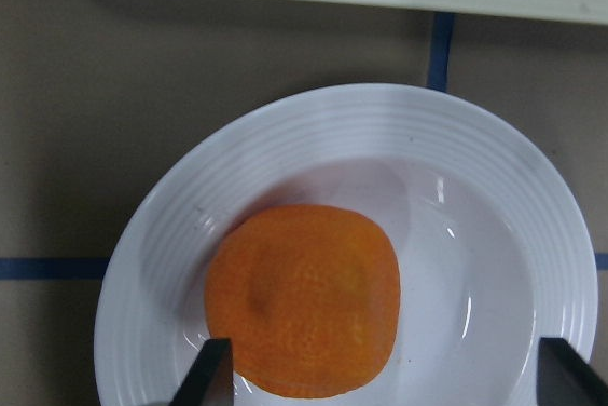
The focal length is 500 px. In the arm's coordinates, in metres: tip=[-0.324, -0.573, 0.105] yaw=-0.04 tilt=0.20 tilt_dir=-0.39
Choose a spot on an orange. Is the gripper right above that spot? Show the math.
Orange: at (303, 285)
Where the gripper would land: (355, 301)
Error right in the picture: about -0.019 m
Error up in the picture: about 0.007 m
Picture right, in the arm's axes = (cos(yaw), sin(yaw)) = (cos(-0.04), sin(-0.04)) = (0.999, -0.040)
Picture up, in the arm's axes = (-sin(yaw), cos(yaw)) = (0.040, 0.999)
Move = error right * picture right + error up * picture up = -0.019 * (0.999, -0.040) + 0.007 * (0.040, 0.999) = (-0.019, 0.008) m
New position = tip + move = (-0.324, -0.573) + (-0.019, 0.008) = (-0.343, -0.565) m
Length of the move = sqrt((-0.019)^2 + 0.008^2) = 0.021 m
Lined up (within 0.02 m)? 0.021 >= 0.02, so no
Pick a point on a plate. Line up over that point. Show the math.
Plate: at (481, 218)
Where the gripper would land: (355, 301)
Error right in the picture: about 0.073 m
Error up in the picture: about 0.018 m
Picture right, in the arm's axes = (cos(yaw), sin(yaw)) = (cos(-0.04), sin(-0.04)) = (0.999, -0.040)
Picture up, in the arm's axes = (-sin(yaw), cos(yaw)) = (0.040, 0.999)
Move = error right * picture right + error up * picture up = 0.073 * (0.999, -0.040) + 0.018 * (0.040, 0.999) = (0.074, 0.015) m
New position = tip + move = (-0.324, -0.573) + (0.074, 0.015) = (-0.250, -0.558) m
Length of the move = sqrt(0.074^2 + 0.015^2) = 0.076 m
Lined up before the move (within 0.02 m)? 0.076 >= 0.02, so no
